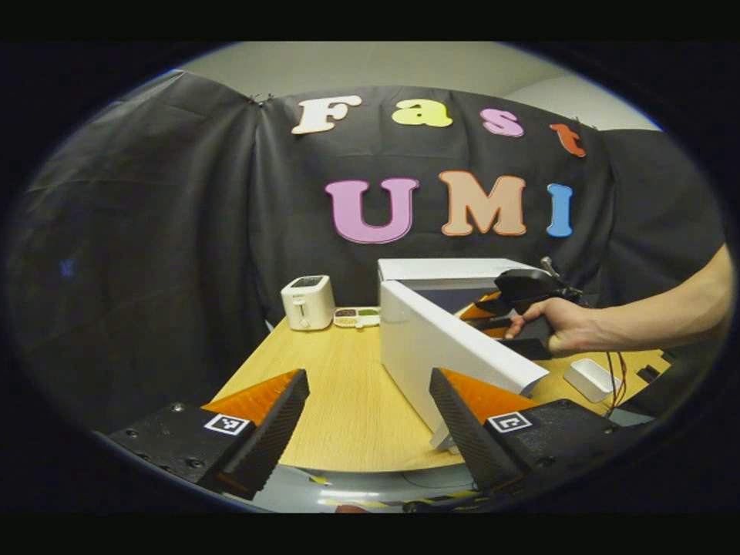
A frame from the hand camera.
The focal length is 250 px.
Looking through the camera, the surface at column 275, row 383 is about 11.8 centimetres away.
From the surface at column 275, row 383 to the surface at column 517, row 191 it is 99.2 centimetres.
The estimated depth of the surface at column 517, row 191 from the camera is 76.2 centimetres.
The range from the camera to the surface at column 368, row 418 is 34.6 centimetres.
